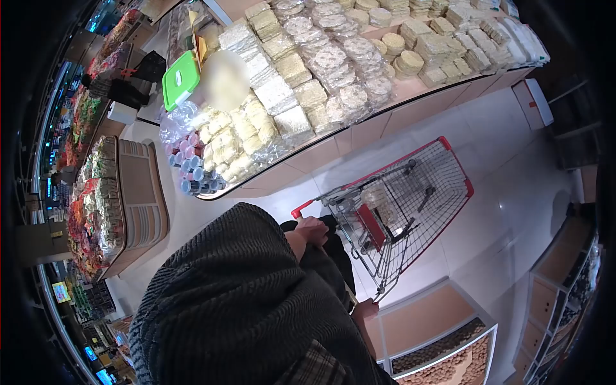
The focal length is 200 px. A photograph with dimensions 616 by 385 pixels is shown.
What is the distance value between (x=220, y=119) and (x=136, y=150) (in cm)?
212.4

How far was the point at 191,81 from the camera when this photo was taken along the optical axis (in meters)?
0.652

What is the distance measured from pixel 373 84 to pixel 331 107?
0.707 ft

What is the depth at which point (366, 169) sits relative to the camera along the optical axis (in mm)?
1611

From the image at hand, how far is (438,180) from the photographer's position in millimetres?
1019

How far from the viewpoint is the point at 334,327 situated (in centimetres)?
21.9

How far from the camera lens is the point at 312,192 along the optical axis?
62.68 inches

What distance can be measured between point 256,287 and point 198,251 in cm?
7.7

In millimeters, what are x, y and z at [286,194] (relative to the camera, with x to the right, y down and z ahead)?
(-209, -33, 1651)

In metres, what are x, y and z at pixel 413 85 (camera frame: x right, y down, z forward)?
(0.539, -0.600, 0.807)

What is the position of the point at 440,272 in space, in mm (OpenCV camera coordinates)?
(1136, 651, 1370)

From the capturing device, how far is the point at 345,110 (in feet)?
2.445

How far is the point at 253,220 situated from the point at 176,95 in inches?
32.67

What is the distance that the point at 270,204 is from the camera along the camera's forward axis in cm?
165.0

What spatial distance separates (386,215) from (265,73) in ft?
2.989

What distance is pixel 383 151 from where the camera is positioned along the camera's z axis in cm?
150.8

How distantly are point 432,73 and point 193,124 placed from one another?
120.6 centimetres

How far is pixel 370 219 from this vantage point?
101.3cm
